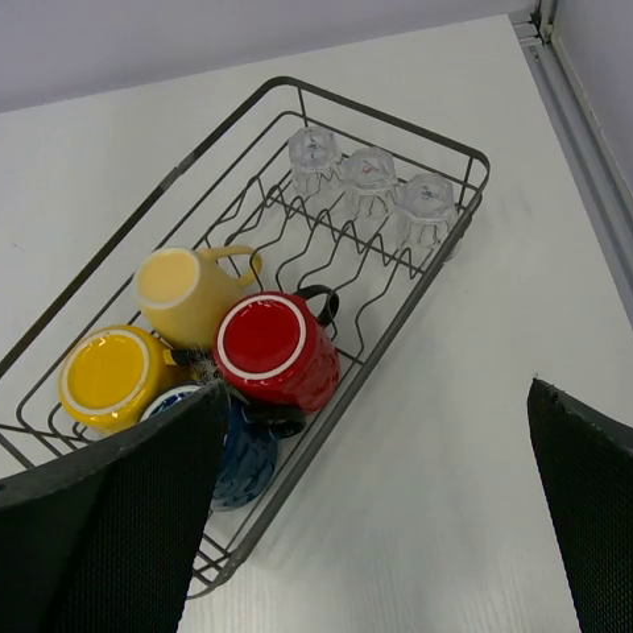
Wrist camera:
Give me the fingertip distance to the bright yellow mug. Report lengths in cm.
31.7 cm

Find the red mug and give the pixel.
(x=272, y=350)

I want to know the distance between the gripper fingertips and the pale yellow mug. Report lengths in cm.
29.2 cm

